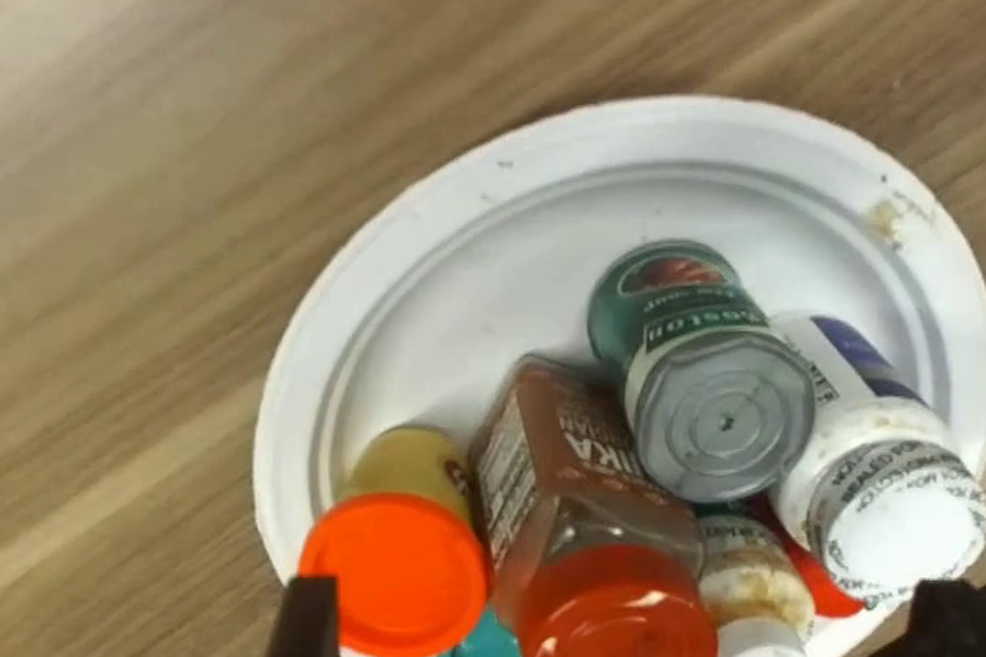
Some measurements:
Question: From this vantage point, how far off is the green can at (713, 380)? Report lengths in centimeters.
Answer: 24.4 cm

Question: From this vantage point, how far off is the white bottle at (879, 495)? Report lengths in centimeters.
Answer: 24.4 cm

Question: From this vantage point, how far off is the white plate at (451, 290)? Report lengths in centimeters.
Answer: 29.9 cm

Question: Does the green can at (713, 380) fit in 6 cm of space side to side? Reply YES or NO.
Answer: YES

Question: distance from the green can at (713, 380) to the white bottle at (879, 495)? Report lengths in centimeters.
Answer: 4.6 cm

